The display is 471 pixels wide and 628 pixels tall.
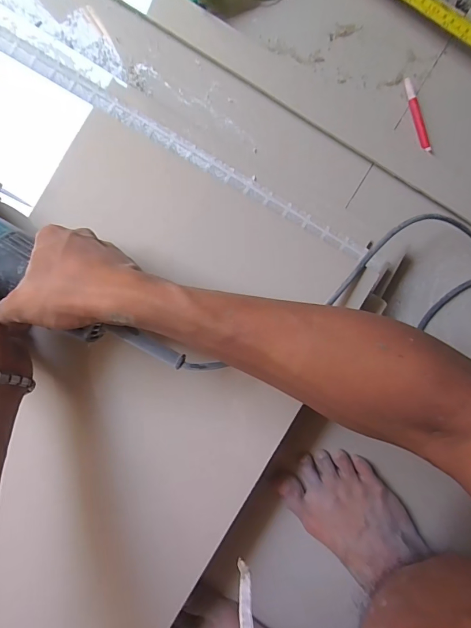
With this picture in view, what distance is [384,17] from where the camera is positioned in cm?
45.5

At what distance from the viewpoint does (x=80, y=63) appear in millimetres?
415

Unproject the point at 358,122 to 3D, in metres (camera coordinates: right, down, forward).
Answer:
(0.154, -0.239, 0.461)

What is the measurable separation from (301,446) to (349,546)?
0.12 m

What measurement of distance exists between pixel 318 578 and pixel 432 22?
676 mm

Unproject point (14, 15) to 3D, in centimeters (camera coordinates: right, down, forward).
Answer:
(-26.5, -35.8, 44.3)

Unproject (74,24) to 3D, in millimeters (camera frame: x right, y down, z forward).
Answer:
(-198, -355, 452)

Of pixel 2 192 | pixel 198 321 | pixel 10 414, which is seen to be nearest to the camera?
pixel 198 321

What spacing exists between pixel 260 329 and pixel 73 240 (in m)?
0.16

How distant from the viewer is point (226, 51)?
1.477ft

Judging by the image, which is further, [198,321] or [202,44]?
[202,44]

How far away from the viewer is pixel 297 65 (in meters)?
0.45

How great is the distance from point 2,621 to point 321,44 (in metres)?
0.76

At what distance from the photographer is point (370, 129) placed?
1.514 feet

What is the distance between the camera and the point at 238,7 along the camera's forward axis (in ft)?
1.49

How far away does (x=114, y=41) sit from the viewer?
451 mm

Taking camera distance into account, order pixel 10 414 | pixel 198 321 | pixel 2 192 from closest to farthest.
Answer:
pixel 198 321, pixel 10 414, pixel 2 192

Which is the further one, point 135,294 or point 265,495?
point 265,495

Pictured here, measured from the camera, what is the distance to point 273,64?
0.45 meters

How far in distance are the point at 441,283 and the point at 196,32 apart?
1.393 feet

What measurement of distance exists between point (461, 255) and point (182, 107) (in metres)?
0.38

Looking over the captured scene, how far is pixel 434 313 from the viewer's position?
0.46 meters

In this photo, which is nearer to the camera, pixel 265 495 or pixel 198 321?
pixel 198 321
